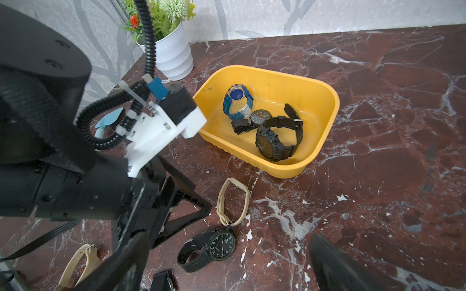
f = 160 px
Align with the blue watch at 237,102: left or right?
right
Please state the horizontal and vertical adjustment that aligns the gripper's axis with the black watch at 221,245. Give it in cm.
0.9 cm left, 12.9 cm down
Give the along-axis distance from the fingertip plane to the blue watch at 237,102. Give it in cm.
31.9 cm
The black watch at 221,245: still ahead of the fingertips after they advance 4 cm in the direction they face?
yes
